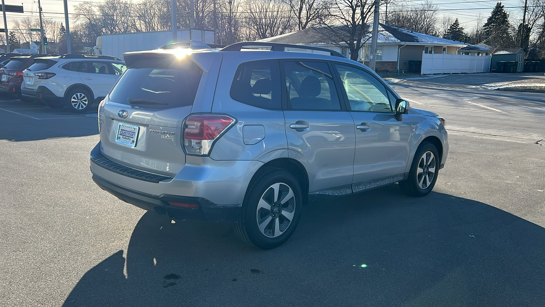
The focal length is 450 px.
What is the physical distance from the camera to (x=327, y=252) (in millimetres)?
4105

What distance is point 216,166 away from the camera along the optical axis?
3.57m

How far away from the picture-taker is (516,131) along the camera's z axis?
1181 cm

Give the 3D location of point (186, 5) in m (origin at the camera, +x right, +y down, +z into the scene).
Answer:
(-11.30, -19.28, 58.84)

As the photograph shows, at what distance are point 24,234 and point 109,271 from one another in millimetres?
1285

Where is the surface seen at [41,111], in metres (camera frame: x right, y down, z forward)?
(-7.18, -1.31, 13.94)

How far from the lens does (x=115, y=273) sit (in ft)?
11.8

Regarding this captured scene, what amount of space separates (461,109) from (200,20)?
4871 centimetres

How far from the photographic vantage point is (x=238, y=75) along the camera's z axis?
386 centimetres

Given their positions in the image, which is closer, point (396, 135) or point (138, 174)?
point (138, 174)

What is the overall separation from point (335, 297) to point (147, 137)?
6.56 ft

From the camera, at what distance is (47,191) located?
568cm

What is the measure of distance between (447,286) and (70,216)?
3.81m

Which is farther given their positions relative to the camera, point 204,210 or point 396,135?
point 396,135

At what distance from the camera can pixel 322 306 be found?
3201mm

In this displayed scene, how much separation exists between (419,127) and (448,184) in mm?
1449

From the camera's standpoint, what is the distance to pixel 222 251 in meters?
4.09

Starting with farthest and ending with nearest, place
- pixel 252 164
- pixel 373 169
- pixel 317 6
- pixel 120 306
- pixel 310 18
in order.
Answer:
1. pixel 310 18
2. pixel 317 6
3. pixel 373 169
4. pixel 252 164
5. pixel 120 306

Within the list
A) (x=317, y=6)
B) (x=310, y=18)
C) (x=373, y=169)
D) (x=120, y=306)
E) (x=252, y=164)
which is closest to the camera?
(x=120, y=306)

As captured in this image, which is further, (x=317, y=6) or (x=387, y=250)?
(x=317, y=6)

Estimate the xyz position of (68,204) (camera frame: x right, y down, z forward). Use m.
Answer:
(-2.37, 0.59, 5.25)

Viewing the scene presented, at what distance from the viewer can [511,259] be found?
4043 mm

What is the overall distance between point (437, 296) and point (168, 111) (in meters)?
2.55
